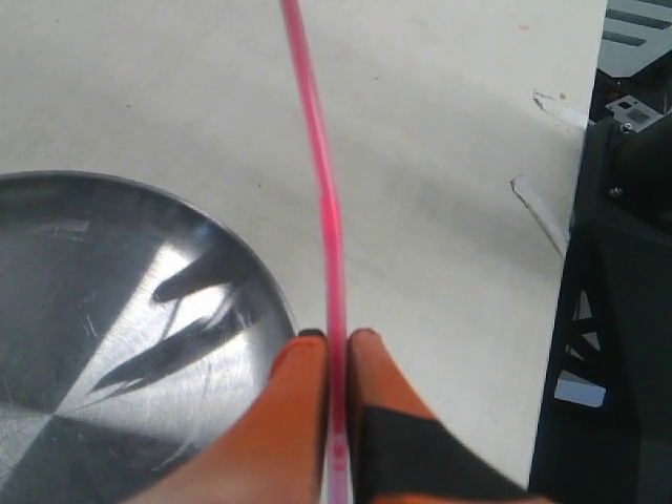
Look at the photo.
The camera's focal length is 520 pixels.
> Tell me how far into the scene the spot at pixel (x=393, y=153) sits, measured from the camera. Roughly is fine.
Approx. 15 inches.
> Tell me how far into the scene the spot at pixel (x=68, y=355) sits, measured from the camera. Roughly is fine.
Approx. 11 inches.
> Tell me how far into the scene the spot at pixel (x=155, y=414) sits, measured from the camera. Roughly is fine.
Approx. 11 inches.
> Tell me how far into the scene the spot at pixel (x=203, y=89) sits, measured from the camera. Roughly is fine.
Approx. 14 inches.
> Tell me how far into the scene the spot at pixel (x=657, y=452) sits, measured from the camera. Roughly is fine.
Approx. 17 inches.
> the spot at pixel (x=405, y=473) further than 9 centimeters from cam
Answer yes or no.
No.
